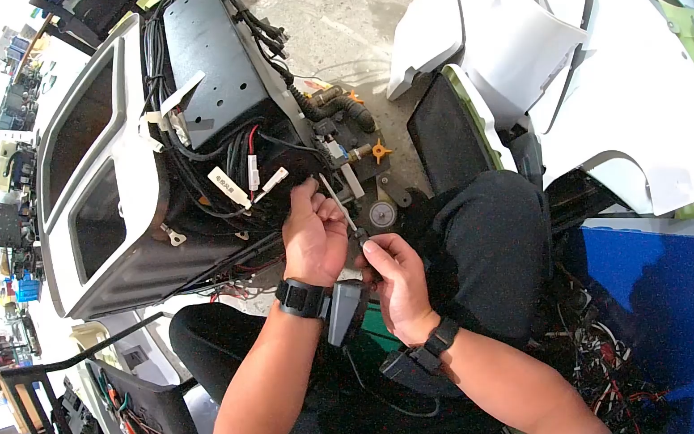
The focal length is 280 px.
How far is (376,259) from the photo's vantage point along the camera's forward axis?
292 mm

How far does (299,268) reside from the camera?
0.282 meters

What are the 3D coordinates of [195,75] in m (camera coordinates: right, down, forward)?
(-0.144, -0.135, 0.210)

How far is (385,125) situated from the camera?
80.3 centimetres

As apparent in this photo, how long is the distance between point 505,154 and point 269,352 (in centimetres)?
49.4

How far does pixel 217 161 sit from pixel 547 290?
64.1 centimetres

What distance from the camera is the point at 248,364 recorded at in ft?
0.829

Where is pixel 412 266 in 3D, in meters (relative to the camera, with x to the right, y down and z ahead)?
(0.073, 0.055, 0.298)

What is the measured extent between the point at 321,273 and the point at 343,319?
54 mm

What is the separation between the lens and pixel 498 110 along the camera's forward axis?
49.0cm

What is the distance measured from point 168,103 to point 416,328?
1.092 feet

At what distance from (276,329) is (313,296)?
0.169 ft

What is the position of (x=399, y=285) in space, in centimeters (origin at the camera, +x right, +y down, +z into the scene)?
(5.4, 7.0, 27.3)

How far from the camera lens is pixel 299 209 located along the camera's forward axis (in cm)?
29.3

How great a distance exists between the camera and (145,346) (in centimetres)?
87.1

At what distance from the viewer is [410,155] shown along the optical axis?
78.0 cm

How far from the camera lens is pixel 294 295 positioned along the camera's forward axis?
269 millimetres
